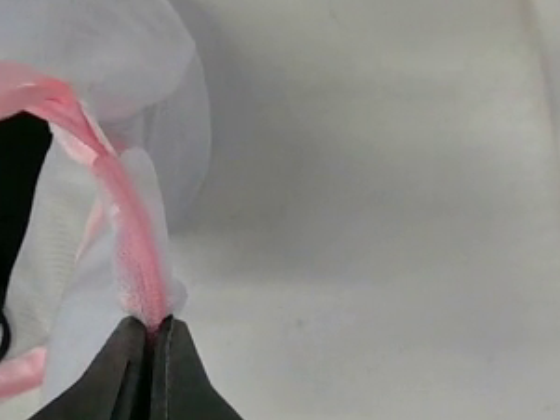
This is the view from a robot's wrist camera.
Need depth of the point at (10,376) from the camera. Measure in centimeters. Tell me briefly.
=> Seen from the camera, the point at (10,376) lies at a depth of 27.3 cm.
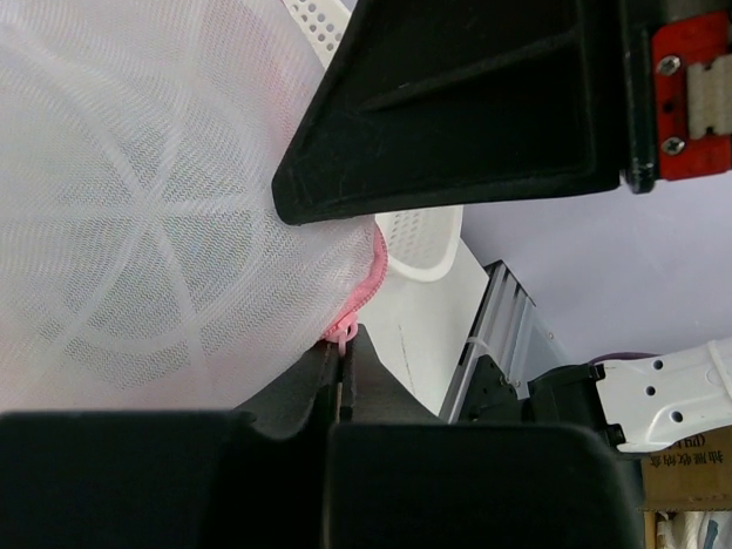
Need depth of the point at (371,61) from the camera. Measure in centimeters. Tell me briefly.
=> Seen from the camera, the point at (371,61) lies at a depth of 9.8 cm.
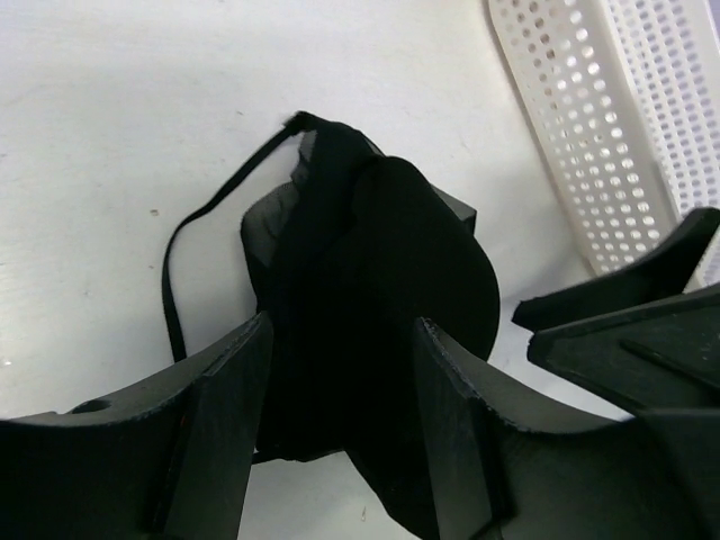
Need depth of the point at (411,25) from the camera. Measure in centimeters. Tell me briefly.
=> Seen from the camera, the point at (411,25) lies at a depth of 28.8 cm.
